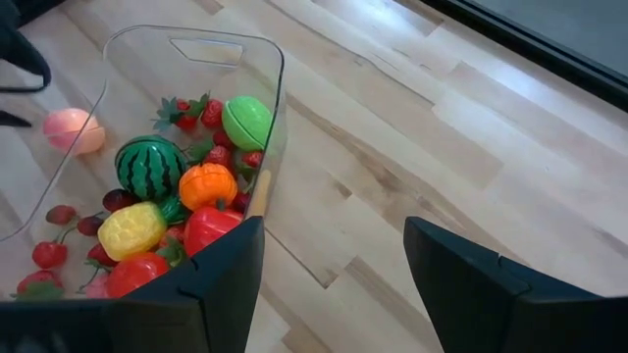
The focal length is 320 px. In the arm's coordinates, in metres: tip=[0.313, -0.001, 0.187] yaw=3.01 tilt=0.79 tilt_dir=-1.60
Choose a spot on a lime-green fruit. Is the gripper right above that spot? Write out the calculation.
Lime-green fruit: pixel (247, 117)
Going straight down, the gripper lands at: (347, 284)
Error right in the image ≈ -0.091 m
Error up in the image ≈ 0.153 m
Image right, in the arm's axes = (cos(yaw), sin(yaw)) = (cos(3.01), sin(3.01)) = (-0.991, 0.131)
Image up, in the arm's axes = (-sin(yaw), cos(yaw)) = (-0.131, -0.991)
Move = error right · image right + error up · image up = -0.091 · (-0.991, 0.131) + 0.153 · (-0.131, -0.991) = (0.070, -0.164) m
New position = tip + move = (0.313, -0.001) + (0.070, -0.164) = (0.383, -0.165) m
Length of the move = √(0.070² + (-0.164)²) = 0.178 m
Lined up (within 0.02 m)? 0.178 ≥ 0.02, so no
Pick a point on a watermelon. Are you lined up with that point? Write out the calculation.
Watermelon: pixel (151, 165)
Going straight down, the gripper lands at: (347, 284)
Error right in the image ≈ -0.171 m
Error up in the image ≈ 0.097 m
Image right, in the arm's axes = (cos(yaw), sin(yaw)) = (cos(3.01), sin(3.01)) = (-0.991, 0.131)
Image up, in the arm's axes = (-sin(yaw), cos(yaw)) = (-0.131, -0.991)
Move = error right · image right + error up · image up = -0.171 · (-0.991, 0.131) + 0.097 · (-0.131, -0.991) = (0.157, -0.119) m
New position = tip + move = (0.313, -0.001) + (0.157, -0.119) = (0.470, -0.120) m
Length of the move = √(0.157² + (-0.119)²) = 0.197 m
Lined up (within 0.02 m)? 0.197 ≥ 0.02, so no
